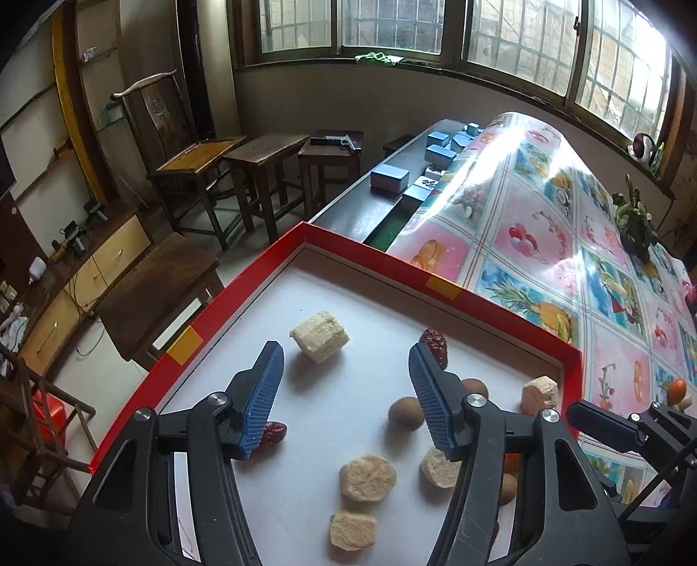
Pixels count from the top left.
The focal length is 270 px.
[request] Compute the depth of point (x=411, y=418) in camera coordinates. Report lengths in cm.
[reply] Around 12.8 cm.
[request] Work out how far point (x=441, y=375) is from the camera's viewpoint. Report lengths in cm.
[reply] Around 9.0 cm.
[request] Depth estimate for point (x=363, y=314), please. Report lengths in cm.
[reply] Around 19.5 cm.
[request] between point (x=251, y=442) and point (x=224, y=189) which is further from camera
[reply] Point (x=224, y=189).
